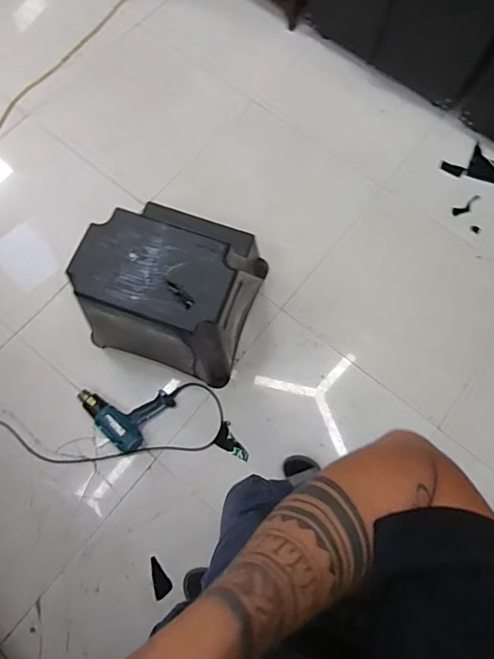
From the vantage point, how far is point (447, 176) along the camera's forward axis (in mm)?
1687

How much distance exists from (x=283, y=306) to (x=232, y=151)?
689 mm

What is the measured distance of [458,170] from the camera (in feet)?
5.535

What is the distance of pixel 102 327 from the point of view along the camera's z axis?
145.0cm

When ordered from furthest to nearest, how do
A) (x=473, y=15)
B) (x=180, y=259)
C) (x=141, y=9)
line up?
1. (x=141, y=9)
2. (x=473, y=15)
3. (x=180, y=259)

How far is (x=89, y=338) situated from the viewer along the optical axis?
1.464 m

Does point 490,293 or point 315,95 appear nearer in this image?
point 490,293

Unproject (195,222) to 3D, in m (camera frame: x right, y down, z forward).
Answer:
(-0.146, -0.306, 1.335)

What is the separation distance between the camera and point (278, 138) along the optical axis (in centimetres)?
181.0

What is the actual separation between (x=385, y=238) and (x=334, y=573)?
153.2 centimetres

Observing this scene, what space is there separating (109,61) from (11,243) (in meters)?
0.862

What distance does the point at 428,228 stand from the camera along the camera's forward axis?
1622 mm

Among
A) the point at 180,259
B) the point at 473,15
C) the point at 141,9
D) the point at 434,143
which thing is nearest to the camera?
the point at 180,259

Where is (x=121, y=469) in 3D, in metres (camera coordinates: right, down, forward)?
(-0.355, 0.397, 1.348)

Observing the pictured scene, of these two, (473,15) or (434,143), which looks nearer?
(473,15)

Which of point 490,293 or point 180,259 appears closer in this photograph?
point 180,259

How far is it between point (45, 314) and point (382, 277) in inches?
43.51

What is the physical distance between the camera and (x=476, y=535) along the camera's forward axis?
0.818ft

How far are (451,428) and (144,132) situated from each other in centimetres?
162.9

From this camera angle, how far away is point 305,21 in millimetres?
1863

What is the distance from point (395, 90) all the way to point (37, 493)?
1929 millimetres

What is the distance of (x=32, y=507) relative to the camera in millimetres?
1325

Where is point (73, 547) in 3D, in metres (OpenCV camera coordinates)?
(-0.468, 0.587, 1.288)
